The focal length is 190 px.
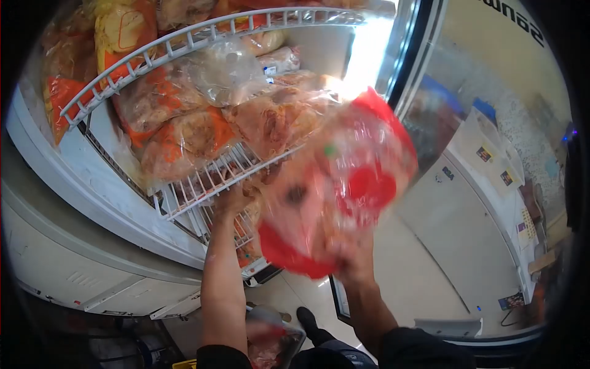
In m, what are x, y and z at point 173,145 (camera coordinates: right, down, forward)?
(-0.208, -0.067, 0.286)

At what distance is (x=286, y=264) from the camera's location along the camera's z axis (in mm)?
176

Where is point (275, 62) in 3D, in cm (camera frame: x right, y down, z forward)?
(-3.9, -29.9, 39.9)

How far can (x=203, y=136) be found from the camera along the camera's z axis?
31.1cm

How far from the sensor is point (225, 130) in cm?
32.6

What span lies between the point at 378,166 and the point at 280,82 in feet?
0.95

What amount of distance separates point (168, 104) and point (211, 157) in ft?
0.42

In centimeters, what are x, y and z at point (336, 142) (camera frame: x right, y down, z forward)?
(5.0, -4.4, 19.9)

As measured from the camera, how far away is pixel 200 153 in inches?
12.30

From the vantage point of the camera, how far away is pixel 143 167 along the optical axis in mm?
271

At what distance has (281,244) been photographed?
176 mm

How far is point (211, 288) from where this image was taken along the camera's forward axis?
24.8cm

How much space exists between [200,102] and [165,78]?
0.08m

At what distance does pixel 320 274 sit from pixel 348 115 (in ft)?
0.62

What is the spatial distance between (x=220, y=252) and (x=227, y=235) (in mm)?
46

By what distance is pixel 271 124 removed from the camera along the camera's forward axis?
0.959ft

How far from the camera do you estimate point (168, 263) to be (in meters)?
0.35
